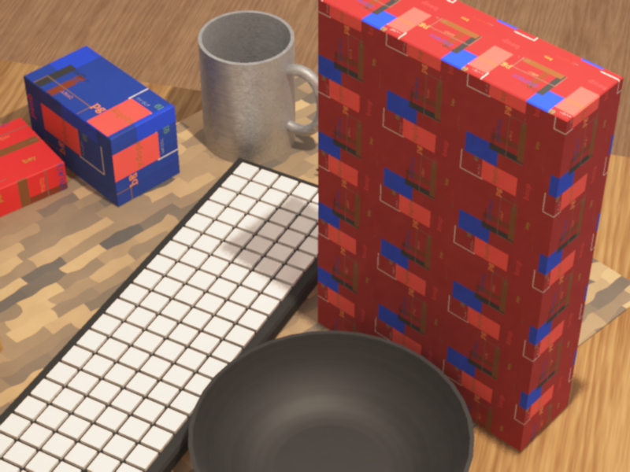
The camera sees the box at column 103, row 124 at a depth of 120.8 centimeters.
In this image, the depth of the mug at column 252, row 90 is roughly 123.3 centimeters.
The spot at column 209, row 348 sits 109.6 centimeters from the camera.
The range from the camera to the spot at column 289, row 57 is 123.8 centimeters.
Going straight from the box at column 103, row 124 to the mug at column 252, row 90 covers 12.7 centimeters.
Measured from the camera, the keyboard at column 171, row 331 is 111.3 centimeters away.
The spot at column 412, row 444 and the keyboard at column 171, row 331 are 20.6 centimeters apart.
